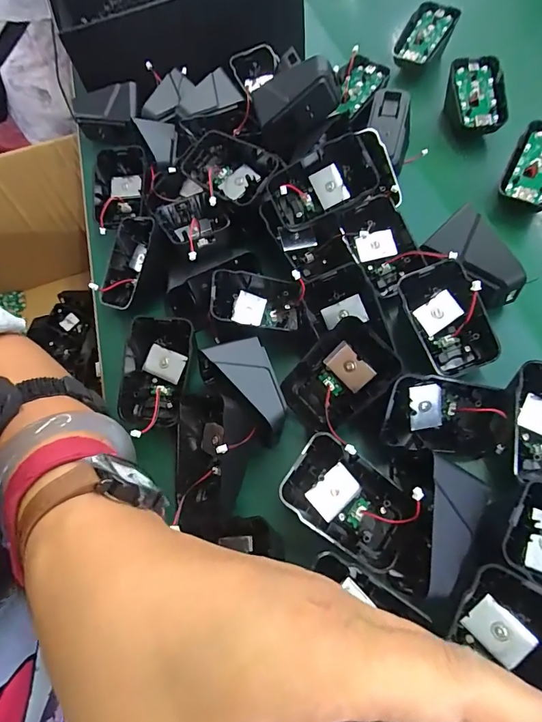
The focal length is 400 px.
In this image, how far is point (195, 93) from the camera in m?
0.36

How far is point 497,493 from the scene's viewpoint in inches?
8.84

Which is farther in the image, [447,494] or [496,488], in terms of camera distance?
[496,488]

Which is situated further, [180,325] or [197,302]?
[197,302]

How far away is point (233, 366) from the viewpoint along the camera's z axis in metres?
0.24

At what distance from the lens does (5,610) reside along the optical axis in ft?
0.50

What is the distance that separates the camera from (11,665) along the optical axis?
14.8cm

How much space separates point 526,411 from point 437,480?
7.7cm

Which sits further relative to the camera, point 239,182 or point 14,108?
point 14,108

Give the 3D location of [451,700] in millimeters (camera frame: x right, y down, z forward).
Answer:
(43, 82, 96)

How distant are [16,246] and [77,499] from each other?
670mm

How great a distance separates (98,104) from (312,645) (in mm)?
451

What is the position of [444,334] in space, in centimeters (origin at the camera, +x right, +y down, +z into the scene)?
(11.2, -1.7, 25.7)

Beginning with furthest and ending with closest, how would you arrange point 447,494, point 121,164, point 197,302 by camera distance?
point 121,164 → point 197,302 → point 447,494

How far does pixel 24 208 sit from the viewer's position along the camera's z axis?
610mm

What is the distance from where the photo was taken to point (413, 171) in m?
0.35

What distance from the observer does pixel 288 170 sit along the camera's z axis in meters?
0.27

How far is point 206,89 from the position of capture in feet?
1.19

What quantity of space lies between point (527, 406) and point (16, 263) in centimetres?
77.2

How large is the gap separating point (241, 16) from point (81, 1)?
0.19 m

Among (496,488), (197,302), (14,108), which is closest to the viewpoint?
(496,488)

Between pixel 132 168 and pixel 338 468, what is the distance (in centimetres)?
30.0

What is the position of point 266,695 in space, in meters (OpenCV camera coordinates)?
(-0.001, 0.078, 0.092)
